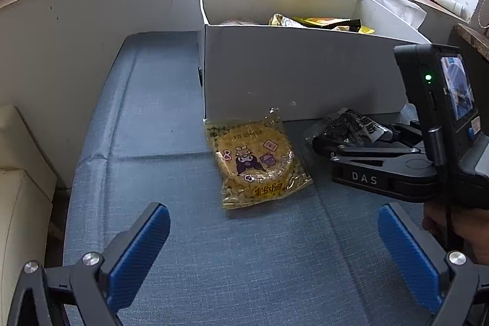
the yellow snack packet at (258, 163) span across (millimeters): 75
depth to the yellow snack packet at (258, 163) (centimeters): 23.0
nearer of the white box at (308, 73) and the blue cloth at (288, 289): blue cloth
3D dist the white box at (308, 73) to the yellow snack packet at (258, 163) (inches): 4.1
